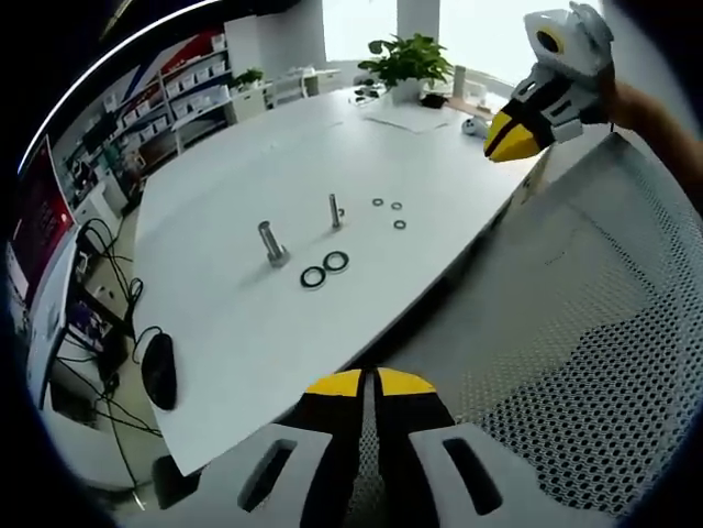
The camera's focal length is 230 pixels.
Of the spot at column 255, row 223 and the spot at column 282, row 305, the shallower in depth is the spot at column 282, row 305.
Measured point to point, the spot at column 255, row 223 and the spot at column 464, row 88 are 121.4 cm apart.
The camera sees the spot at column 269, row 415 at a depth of 19.8 cm.
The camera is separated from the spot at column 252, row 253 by 33.5 cm.
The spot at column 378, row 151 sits 51.5 cm from the camera.
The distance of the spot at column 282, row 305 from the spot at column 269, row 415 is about 13.8 cm.
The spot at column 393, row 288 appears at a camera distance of 28.8 cm.
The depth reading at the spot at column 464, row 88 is 86.6 cm.
